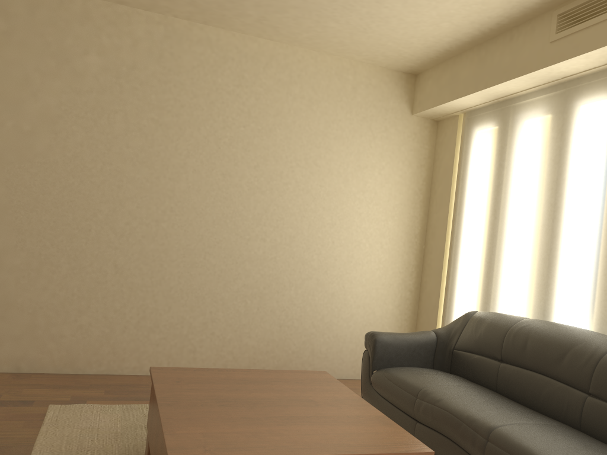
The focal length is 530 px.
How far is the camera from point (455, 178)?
493cm

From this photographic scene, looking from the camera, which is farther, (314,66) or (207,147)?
(314,66)

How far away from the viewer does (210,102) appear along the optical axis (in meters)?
4.52

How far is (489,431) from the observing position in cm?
260

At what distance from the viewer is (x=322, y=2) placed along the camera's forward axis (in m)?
3.82

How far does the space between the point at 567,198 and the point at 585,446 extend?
176 centimetres

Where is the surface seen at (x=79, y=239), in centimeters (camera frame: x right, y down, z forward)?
(-179, 10, 419)

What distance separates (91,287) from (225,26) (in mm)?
2445

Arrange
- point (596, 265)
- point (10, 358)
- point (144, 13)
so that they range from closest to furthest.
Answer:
1. point (596, 265)
2. point (10, 358)
3. point (144, 13)

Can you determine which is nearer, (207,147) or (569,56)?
(569,56)

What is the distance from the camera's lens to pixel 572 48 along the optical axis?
334 cm

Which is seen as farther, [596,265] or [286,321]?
[286,321]

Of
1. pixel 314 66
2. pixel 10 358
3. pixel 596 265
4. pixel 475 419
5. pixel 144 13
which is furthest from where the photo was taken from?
pixel 314 66

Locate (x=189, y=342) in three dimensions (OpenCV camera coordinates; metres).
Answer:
(-0.97, 0.98, 4.49)

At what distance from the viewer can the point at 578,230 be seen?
11.4ft

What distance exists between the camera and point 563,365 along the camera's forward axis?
296cm

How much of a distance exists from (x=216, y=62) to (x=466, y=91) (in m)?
2.13

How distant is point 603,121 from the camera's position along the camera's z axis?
3395 millimetres

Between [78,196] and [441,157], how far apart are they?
3305mm

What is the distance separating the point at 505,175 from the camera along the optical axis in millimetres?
4203

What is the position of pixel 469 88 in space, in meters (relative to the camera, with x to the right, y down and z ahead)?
(1.36, -1.14, 4.33)

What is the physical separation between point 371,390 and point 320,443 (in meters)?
1.78

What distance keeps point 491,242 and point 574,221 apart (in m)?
0.83
